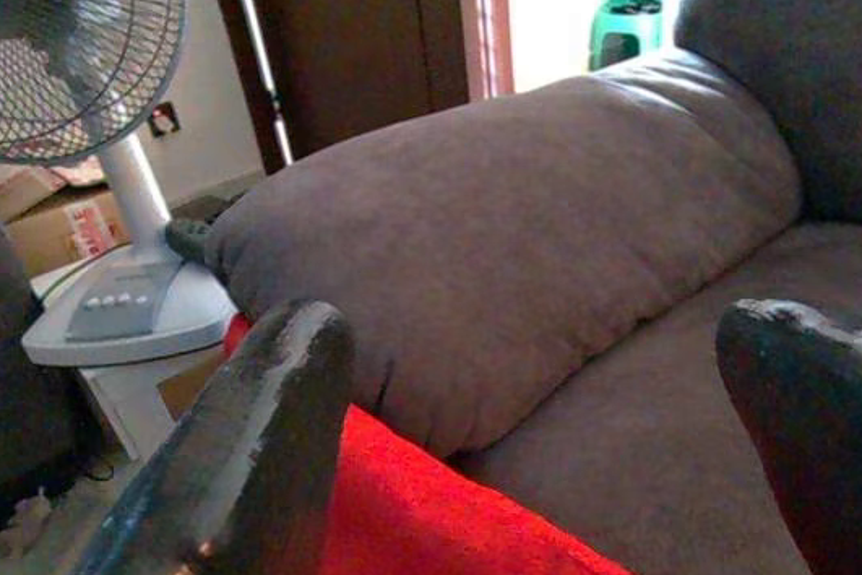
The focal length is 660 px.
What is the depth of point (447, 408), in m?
0.403
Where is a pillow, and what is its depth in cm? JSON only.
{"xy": [494, 239], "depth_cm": 44.8}
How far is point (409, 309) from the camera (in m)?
0.404
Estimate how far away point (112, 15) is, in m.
0.584
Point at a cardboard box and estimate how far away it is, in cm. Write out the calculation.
Position in the image: (72, 226)
Edges: (53, 195), (77, 259)
Span in pixels = √((77 - 53)² + (259 - 195)²) = 68 px
Physical span ≈ 10.0 cm
Distance = focal length × physical span / span in pixels = 660 × 10.0 / 68 = 97.1 cm
